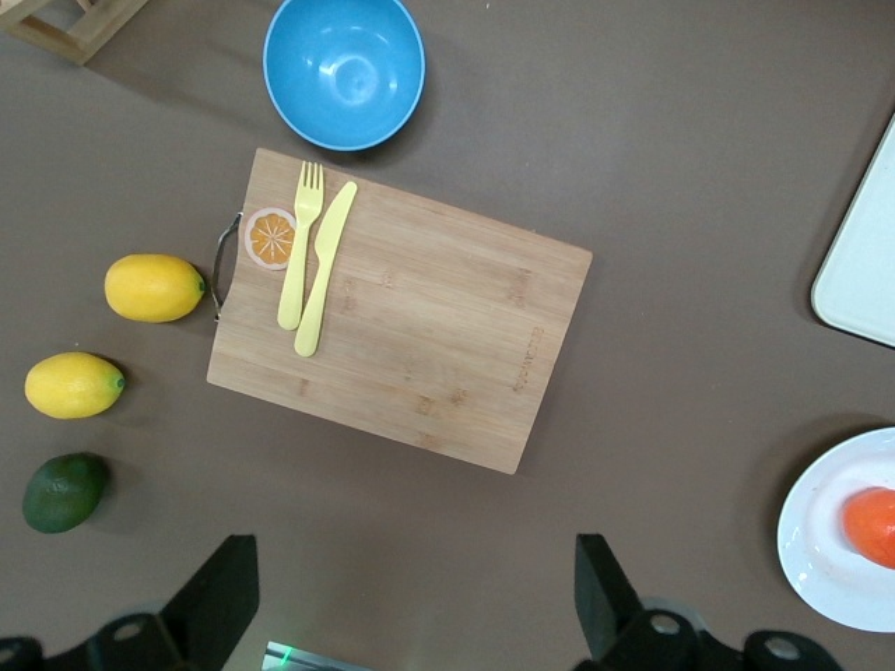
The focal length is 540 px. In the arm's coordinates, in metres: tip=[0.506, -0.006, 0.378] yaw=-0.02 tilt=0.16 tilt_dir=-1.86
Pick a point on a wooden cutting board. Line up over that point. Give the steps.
Wooden cutting board: at (452, 301)
Going straight down, the gripper lands at: (457, 314)
Offset right in the image ≈ -0.004 m
Offset up in the image ≈ 0.013 m
Image right, in the arm's axes = (cos(yaw), sin(yaw)) = (cos(-0.02), sin(-0.02)) = (1.000, -0.020)
Image up, in the arm's axes = (-sin(yaw), cos(yaw)) = (0.020, 1.000)
Move = offset right · image right + offset up · image up = -0.004 · (1.000, -0.020) + 0.013 · (0.020, 1.000) = (-0.004, 0.013) m
Target = tip + move = (0.506, -0.006) + (-0.004, 0.013) = (0.502, 0.007) m
Length of the move = √((-0.004)² + 0.013²) = 0.014 m
Lined up before the move (within 0.02 m)? 0.014 < 0.02, so yes
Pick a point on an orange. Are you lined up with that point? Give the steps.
Orange: at (269, 236)
Going straight down, the gripper lands at: (457, 314)
Offset right in the image ≈ -0.177 m
Offset up in the image ≈ 0.077 m
Image right, in the arm's axes = (cos(yaw), sin(yaw)) = (cos(-0.02), sin(-0.02)) = (1.000, -0.020)
Image up, in the arm's axes = (-sin(yaw), cos(yaw)) = (0.020, 1.000)
Move = offset right · image right + offset up · image up = -0.177 · (1.000, -0.020) + 0.077 · (0.020, 1.000) = (-0.175, 0.081) m
Target = tip + move = (0.506, -0.006) + (-0.175, 0.081) = (0.331, 0.075) m
Length of the move = √((-0.175)² + 0.081²) = 0.193 m
Lined up (within 0.02 m)? 0.193 ≥ 0.02, so no
